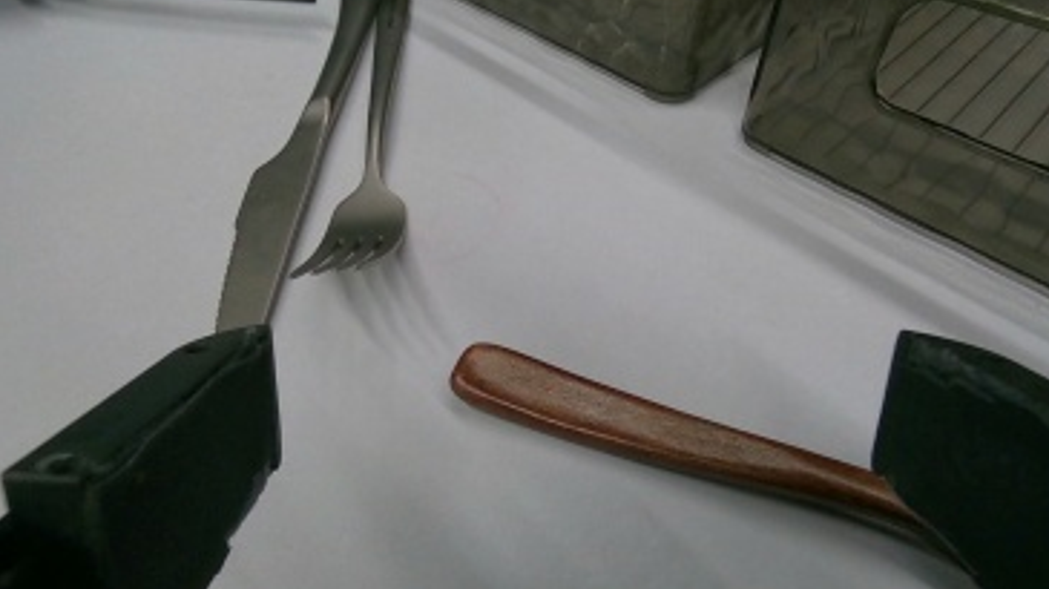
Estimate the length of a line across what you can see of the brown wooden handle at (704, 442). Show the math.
True size ≈ 1.2 cm
Endpoints: (694, 475), (711, 423)
Size in the image = √((711 − 694)² + (475 − 423)²) = 55 px
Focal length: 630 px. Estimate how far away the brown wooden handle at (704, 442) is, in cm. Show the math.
Depth = focal length × true size ÷ size in the image = 630 × 1.2 ÷ 55 = 13.7 cm
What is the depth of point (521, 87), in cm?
23.0
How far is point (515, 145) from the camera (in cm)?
21.0
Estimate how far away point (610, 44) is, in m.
0.22
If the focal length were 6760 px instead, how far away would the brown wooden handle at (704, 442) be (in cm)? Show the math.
Depth = focal length × true size ÷ size in the image = 6760 × 1.2 ÷ 55 = 147.5 cm
